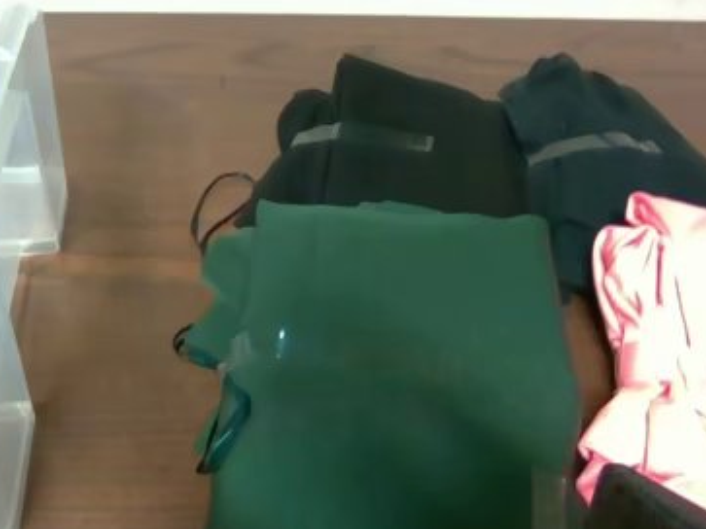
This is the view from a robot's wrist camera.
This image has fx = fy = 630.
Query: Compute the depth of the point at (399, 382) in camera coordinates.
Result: 21.4 centimetres.
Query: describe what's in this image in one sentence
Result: Folded dark and green fabric items and a crumpled pink satiny cloth lie on a brown wood-grain surface, with clear plastic bins at the left edge.
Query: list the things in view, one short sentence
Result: A green folded fabric item, two dark folded fabric items, a shiny pink cloth, clear plastic bins, a wood-grain surface and part of a dark object at the bottom right.
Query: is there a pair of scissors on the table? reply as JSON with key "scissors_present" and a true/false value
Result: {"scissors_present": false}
